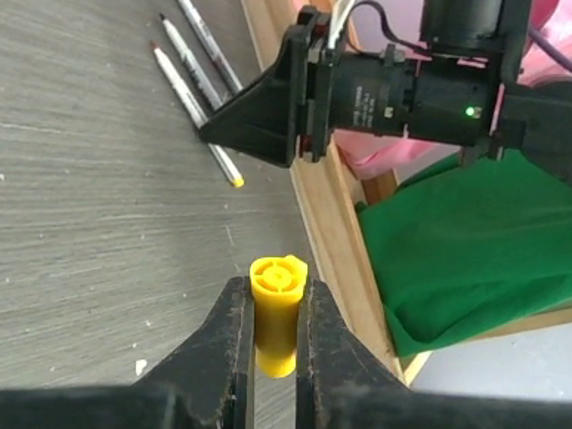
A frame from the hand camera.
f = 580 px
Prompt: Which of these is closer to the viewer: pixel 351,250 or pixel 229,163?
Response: pixel 229,163

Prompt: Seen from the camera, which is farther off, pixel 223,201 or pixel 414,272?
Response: pixel 414,272

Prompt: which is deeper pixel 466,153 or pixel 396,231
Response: pixel 396,231

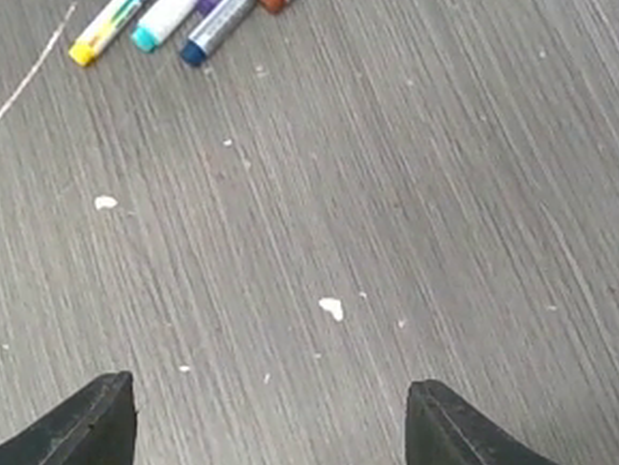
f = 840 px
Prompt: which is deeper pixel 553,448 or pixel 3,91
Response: pixel 3,91

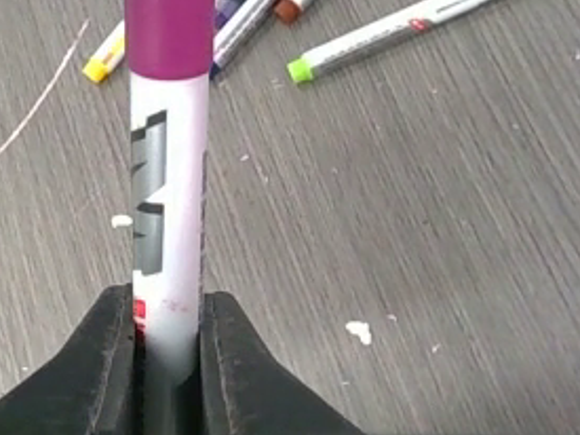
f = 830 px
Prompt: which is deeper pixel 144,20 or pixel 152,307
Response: pixel 152,307

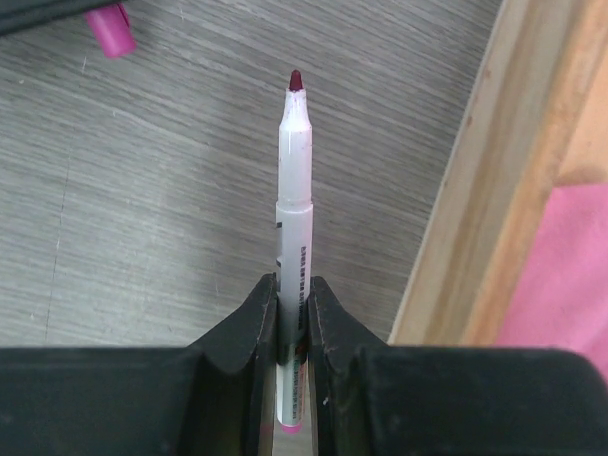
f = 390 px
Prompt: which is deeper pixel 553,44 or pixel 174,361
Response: pixel 553,44

